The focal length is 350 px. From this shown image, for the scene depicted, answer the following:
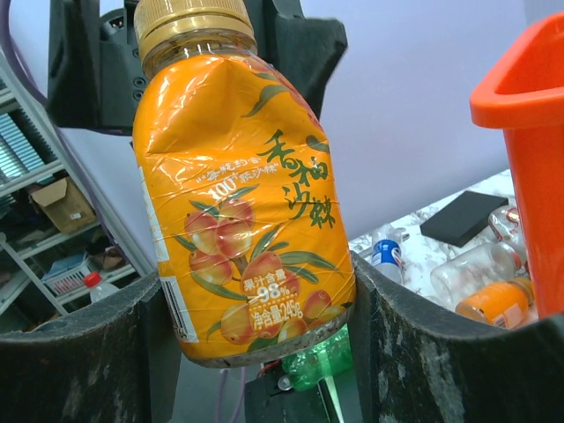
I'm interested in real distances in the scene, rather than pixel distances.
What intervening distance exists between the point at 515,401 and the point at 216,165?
7.8 cm

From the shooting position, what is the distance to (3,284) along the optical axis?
2203 mm

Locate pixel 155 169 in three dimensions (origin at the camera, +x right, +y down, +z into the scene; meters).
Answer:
(-0.035, -0.012, 0.092)

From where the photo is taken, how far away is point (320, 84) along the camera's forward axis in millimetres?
157

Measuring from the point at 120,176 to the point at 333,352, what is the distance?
57.1 centimetres

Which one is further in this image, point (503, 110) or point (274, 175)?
point (503, 110)

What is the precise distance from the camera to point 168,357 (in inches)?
4.18

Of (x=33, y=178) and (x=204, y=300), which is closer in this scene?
(x=204, y=300)

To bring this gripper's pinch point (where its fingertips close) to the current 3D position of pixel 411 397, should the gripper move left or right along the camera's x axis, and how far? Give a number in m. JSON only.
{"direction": "right", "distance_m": 0.031}

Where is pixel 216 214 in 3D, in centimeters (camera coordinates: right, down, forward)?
(-1.8, 0.0, 9.0)

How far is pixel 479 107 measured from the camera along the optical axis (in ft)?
0.810

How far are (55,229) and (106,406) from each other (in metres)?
2.467

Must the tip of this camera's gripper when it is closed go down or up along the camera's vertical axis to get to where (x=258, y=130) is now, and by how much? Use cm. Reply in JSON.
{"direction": "up", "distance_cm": 4.4}

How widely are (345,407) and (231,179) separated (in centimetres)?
48.2

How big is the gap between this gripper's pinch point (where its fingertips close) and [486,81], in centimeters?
25.5

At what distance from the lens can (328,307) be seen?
3.80 inches

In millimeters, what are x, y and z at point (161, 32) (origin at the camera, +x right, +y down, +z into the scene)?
(-38, -56, 105)

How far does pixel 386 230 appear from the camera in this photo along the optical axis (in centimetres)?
82.7

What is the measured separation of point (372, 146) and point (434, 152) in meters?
0.166

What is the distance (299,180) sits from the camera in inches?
3.91

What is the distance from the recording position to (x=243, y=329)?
8.9cm

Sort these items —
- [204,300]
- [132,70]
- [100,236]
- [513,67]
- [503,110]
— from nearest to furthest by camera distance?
[204,300] < [132,70] < [503,110] < [513,67] < [100,236]

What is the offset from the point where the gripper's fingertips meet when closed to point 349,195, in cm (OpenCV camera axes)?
(16.8, -6.7, 72.0)

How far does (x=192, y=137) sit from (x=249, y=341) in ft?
0.186

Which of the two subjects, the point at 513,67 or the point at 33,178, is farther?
the point at 33,178

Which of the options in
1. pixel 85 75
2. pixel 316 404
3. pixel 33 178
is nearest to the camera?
pixel 85 75

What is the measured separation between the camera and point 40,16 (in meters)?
0.628
